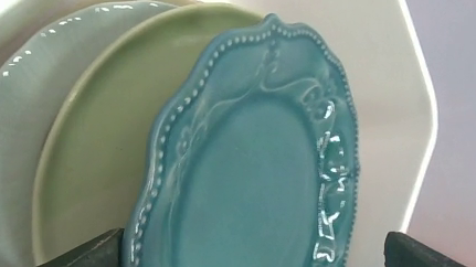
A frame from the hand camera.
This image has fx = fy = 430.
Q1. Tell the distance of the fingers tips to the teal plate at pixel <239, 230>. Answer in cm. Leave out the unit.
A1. 7.5

